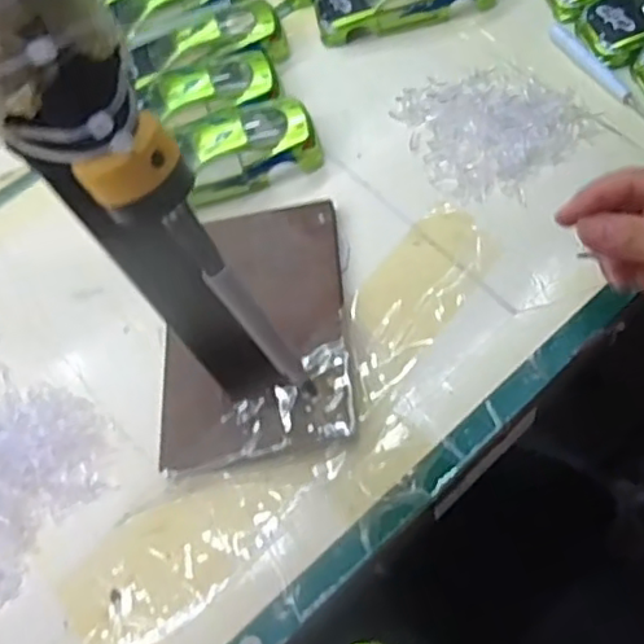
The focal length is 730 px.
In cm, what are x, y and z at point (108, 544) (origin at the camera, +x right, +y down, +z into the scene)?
(-10.3, 10.7, 39.1)

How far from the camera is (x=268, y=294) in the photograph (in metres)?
0.419

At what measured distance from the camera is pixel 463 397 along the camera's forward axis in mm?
379

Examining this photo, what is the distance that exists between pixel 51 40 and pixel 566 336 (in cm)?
29.0

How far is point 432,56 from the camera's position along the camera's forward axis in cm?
48.6

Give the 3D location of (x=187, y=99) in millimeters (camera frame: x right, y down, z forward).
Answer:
(-86, -145, 473)

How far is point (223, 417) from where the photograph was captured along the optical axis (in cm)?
39.6

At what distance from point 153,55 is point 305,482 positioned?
318mm

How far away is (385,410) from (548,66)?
0.836ft

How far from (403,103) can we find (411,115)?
0.013 metres

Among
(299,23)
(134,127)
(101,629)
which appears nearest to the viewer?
(134,127)

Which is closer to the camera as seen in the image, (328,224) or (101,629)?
(101,629)

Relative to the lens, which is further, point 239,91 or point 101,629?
point 239,91

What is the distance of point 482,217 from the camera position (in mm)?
425

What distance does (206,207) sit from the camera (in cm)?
46.0

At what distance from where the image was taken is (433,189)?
441 mm

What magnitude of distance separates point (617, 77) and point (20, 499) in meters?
0.422

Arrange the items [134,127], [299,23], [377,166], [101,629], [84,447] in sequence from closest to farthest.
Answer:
[134,127]
[101,629]
[84,447]
[377,166]
[299,23]

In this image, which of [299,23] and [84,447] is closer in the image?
[84,447]

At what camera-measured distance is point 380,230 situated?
0.437 meters

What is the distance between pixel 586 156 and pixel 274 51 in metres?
0.233

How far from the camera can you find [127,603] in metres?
0.379

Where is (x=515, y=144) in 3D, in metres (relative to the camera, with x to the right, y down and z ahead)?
(0.120, -0.110, 0.434)
